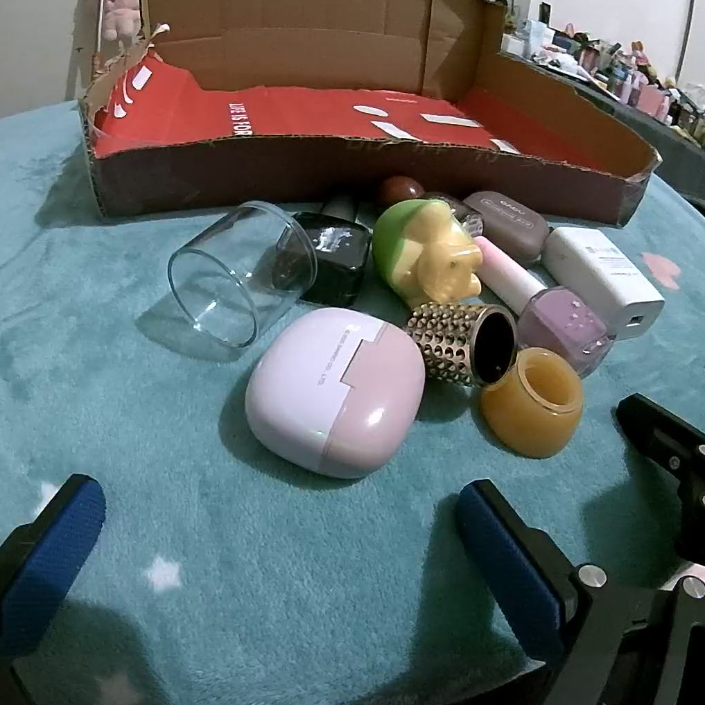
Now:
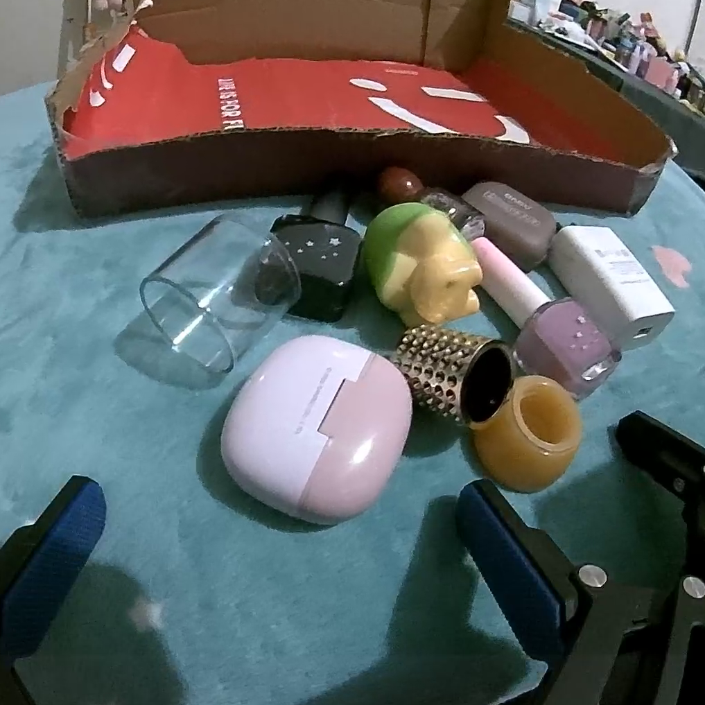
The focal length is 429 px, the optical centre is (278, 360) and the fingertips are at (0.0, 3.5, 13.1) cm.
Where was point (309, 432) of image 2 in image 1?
[331, 382]
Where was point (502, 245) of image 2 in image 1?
[499, 243]
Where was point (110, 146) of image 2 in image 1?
[138, 146]
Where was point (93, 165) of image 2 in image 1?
[119, 164]
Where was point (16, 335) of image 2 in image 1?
[38, 316]
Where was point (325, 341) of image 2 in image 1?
[342, 312]
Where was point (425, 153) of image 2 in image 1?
[426, 163]
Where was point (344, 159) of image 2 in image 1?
[351, 168]
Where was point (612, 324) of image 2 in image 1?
[605, 310]
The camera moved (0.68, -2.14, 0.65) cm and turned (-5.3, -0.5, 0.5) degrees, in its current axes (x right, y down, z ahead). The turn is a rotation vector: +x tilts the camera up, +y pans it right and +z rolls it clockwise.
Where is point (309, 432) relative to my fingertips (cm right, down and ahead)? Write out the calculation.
Same point in image 1: (331, 382)
Lens distortion: small
With the camera's turn undone = (331, 382) rotated by (5.3, 0.5, -0.5) degrees = (335, 342)
Parallax in y = 342 − 432 = -90 px
Pixels from centre = 342 − 360 = -18 px
Depth = (focal length × move down − pixels from centre × move ahead) / parallax = (429 × (-2.14) − (-18) × 0.65) / (-90) = (-918.06 − (-11.7)) / (-90) = -906.36 / (-90) = 10.1 cm
Right of the camera = (x − centre x) × depth / focal length = (309 − 278) × 10.1 / 429 = 0.7 cm
Down from the camera = (y − centre y) × depth / focal length = (432 − 360) × 10.1 / 429 = 1.7 cm
Offset = (right, down, depth) − fingertips = (0.7, 1.7, 10.1) − (0.0, 3.5, 13.1) = (0.7, -1.8, -3.0) cm
If I closed now, would that point be between the fingertips? no
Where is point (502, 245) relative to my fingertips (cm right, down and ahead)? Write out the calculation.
Same point in image 1: (499, 243)
Lens distortion: large, but it mostly cancels out here
With the camera's turn undone = (499, 243) rotated by (5.3, 0.5, -0.5) degrees = (509, 196)
Parallax in y = 196 − 245 = -49 px
Pixels from centre = 196 − 360 = -164 px
Depth = (focal length × move down − pixels from centre × move ahead) / parallax = (429 × (-2.14) − (-164) × 0.65) / (-49) = (-918.06 − (-106.6)) / (-49) = -811.46 / (-49) = 16.6 cm
Right of the camera ≈ 9.9 cm
Down from the camera ≈ -5.1 cm
Offset = (right, down, depth) − fingertips = (9.9, -5.1, 16.6) − (0.0, 3.5, 13.1) = (9.9, -8.6, 3.5) cm
If I closed now, would that point be between the fingertips? no
